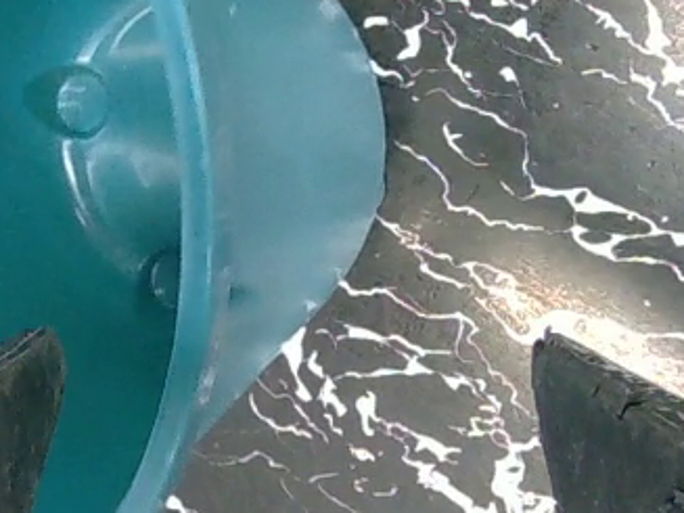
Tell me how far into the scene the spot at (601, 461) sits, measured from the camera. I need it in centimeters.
11.7 centimeters
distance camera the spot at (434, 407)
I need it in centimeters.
41.8 centimeters
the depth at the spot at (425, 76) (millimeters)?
392 millimeters
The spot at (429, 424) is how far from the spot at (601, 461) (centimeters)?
30.9 centimeters
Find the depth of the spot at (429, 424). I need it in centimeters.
42.0 centimeters
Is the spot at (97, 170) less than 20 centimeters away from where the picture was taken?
No
